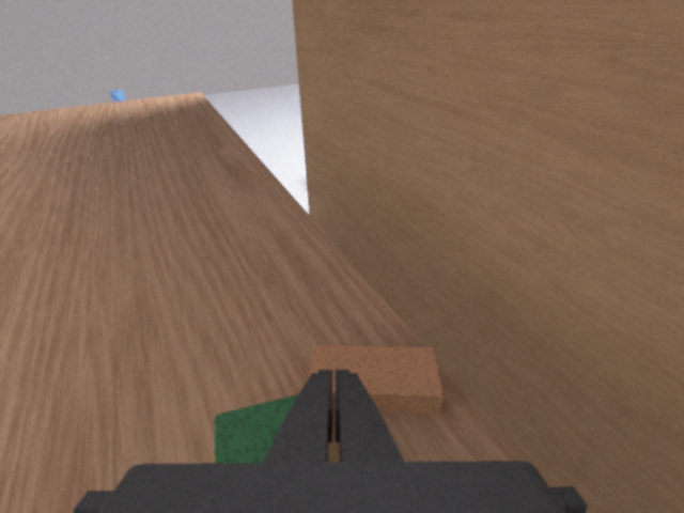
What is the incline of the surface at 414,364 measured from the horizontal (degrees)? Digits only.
0

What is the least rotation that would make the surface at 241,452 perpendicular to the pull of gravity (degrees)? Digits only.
0

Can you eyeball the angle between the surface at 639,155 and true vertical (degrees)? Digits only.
0

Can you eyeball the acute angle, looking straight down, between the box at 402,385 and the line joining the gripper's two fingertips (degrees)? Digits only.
3

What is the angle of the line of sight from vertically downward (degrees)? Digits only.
55

